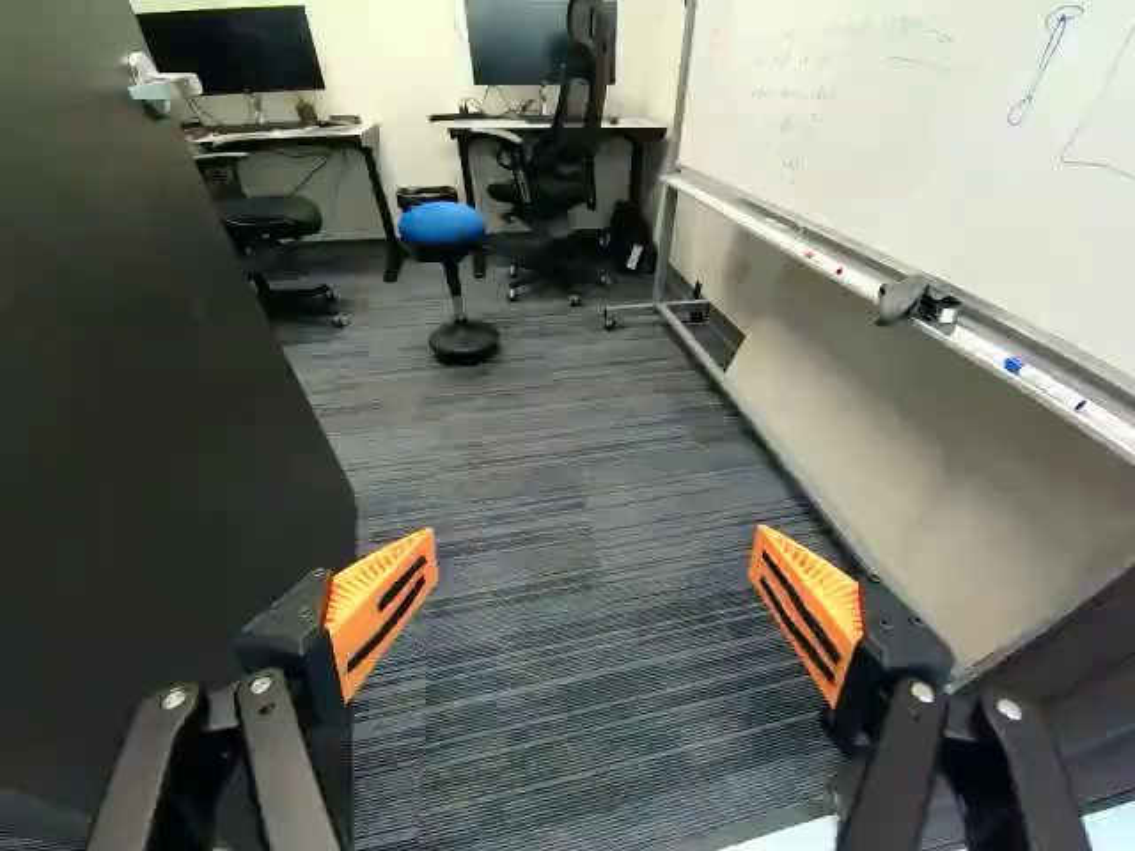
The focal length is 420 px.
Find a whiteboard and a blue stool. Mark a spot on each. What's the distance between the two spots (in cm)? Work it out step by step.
Whiteboard: at (947, 133), depth ≈ 71.4 cm
Blue stool: at (438, 231), depth ≈ 152.4 cm
Difference in the image plane ≈ 118.2 cm
Depth difference = 152.4 − 71.4 = 81.0 cm
Straight-line distance = √(difference in the image plane² + depth difference²) = √(118.2² + 81.0²) = 143.3 cm
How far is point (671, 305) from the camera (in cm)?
217.2
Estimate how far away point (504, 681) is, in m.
0.909
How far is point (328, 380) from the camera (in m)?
1.785
